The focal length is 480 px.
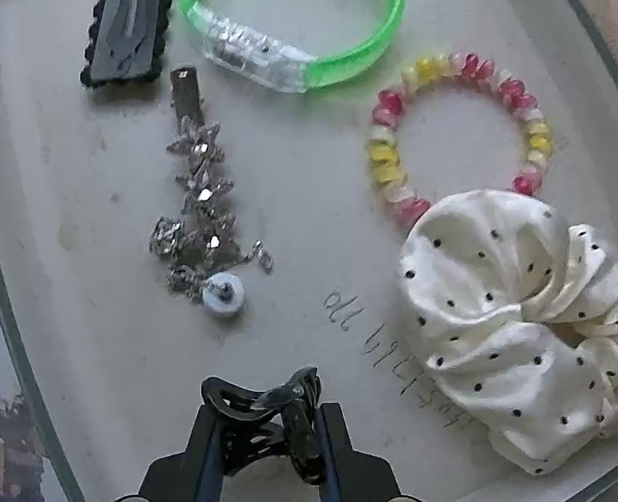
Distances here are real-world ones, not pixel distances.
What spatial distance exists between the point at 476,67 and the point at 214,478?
15.7 centimetres

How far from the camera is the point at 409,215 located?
14.5cm

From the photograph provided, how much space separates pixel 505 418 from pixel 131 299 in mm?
115

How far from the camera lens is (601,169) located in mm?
160

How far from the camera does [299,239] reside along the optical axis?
0.477 ft

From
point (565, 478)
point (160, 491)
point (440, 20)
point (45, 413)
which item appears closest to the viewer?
point (160, 491)

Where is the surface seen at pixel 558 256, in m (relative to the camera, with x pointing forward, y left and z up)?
(0.123, -0.072, 0.000)

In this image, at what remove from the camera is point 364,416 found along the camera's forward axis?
0.14m

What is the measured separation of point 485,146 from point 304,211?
69 millimetres

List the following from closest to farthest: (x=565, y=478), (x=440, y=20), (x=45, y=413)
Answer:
(x=45, y=413) < (x=565, y=478) < (x=440, y=20)

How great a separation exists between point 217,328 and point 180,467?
0.182 feet

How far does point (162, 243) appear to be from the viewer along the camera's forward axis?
0.14 meters

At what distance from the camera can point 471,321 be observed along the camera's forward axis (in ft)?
0.40

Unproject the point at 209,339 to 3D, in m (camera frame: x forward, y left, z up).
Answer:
(0.138, 0.030, -0.026)

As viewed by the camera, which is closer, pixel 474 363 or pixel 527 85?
pixel 474 363

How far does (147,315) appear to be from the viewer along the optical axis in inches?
5.42

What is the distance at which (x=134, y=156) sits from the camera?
14.4 centimetres

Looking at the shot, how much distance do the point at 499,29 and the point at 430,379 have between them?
13.9 cm

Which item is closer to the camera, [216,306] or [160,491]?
[160,491]

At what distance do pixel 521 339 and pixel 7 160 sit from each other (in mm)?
169

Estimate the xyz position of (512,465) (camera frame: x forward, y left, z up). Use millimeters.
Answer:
(144, -73, -73)

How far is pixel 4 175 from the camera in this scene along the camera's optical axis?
0.430 feet
